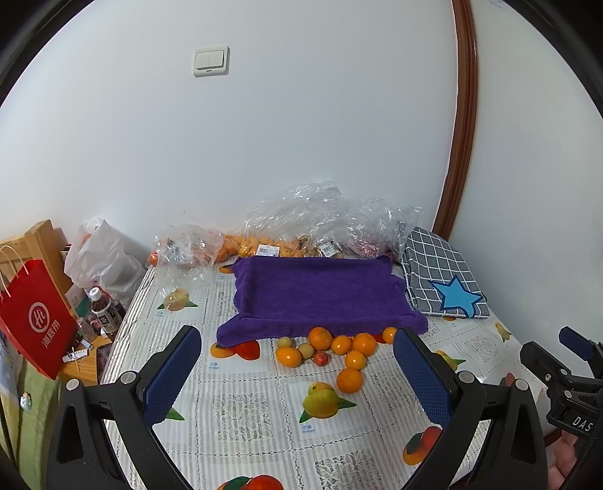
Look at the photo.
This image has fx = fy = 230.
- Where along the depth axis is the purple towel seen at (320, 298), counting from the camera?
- About 48.7 cm.
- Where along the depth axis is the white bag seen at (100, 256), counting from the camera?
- About 43.9 cm.
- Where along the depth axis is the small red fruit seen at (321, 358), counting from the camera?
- About 34.2 cm.
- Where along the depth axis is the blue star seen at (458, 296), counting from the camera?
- About 48.3 cm.
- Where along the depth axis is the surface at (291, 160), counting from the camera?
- About 58.9 cm.
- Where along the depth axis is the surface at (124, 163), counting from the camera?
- About 47.8 cm.
